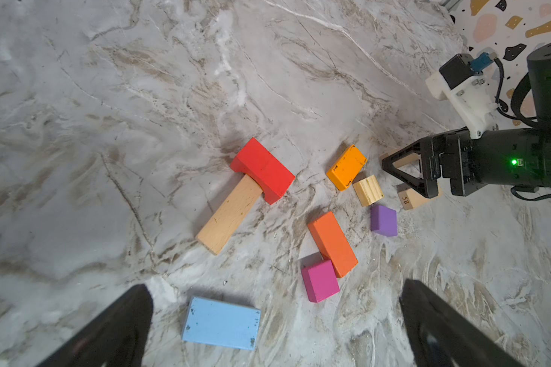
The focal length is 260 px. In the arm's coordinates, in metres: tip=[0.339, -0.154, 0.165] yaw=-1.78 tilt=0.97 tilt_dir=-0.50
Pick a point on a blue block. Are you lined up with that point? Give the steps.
Blue block: at (221, 323)
Spot straight below the gripper: (206, 292)
Offset right in the image ≈ 0.012 m
Offset up in the image ≈ -0.022 m
Image right, in the arm's axes = (cos(yaw), sin(yaw)) = (cos(-1.78), sin(-1.78)) = (-0.208, -0.978)
Image up, in the arm's axes = (-sin(yaw), cos(yaw)) = (0.978, -0.208)
Move = offset right · image right + offset up · image up = 0.012 · (-0.208, -0.978) + (-0.022) · (0.978, -0.208) = (-0.024, -0.007) m
New position = tip + move = (0.339, -0.154) + (-0.024, -0.007) = (0.315, -0.161) m
Length of the move = √((-0.024)² + (-0.007)²) = 0.025 m
Lined up (within 0.02 m)? 0.025 ≥ 0.02, so no
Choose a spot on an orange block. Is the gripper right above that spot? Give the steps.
Orange block: at (326, 231)
Spot straight below the gripper: (206, 292)
Offset right in the image ≈ 0.119 m
Offset up in the image ≈ 0.054 m
Image right, in the arm's axes = (cos(yaw), sin(yaw)) = (cos(-1.78), sin(-1.78)) = (-0.208, -0.978)
Image up, in the arm's axes = (-sin(yaw), cos(yaw)) = (0.978, -0.208)
Move = offset right · image right + offset up · image up = 0.119 · (-0.208, -0.978) + 0.054 · (0.978, -0.208) = (0.028, -0.128) m
New position = tip + move = (0.339, -0.154) + (0.028, -0.128) = (0.367, -0.282) m
Length of the move = √(0.028² + (-0.128)²) = 0.131 m
Lined up (within 0.02 m)? 0.131 ≥ 0.02, so no
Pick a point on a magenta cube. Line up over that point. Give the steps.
Magenta cube: at (318, 275)
Spot straight below the gripper: (206, 292)
Offset right in the image ≈ 0.107 m
Offset up in the image ≈ 0.012 m
Image right, in the arm's axes = (cos(yaw), sin(yaw)) = (cos(-1.78), sin(-1.78)) = (-0.208, -0.978)
Image up, in the arm's axes = (-sin(yaw), cos(yaw)) = (0.978, -0.208)
Move = offset right · image right + offset up · image up = 0.107 · (-0.208, -0.978) + 0.012 · (0.978, -0.208) = (-0.011, -0.107) m
New position = tip + move = (0.339, -0.154) + (-0.011, -0.107) = (0.328, -0.261) m
Length of the move = √((-0.011)² + (-0.107)²) = 0.108 m
Lined up before moving (within 0.02 m)? 0.108 ≥ 0.02, so no
